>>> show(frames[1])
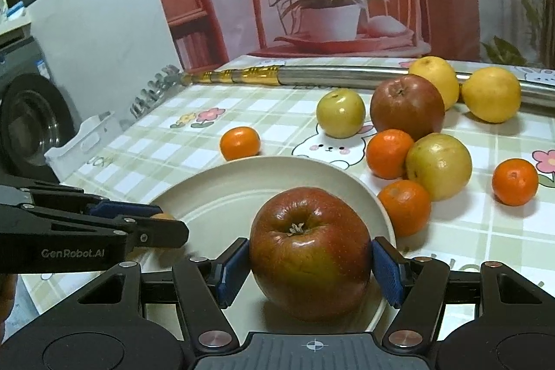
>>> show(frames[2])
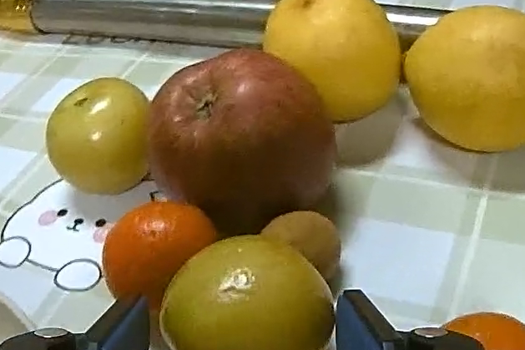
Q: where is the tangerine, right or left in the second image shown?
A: left
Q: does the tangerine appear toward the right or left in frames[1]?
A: right
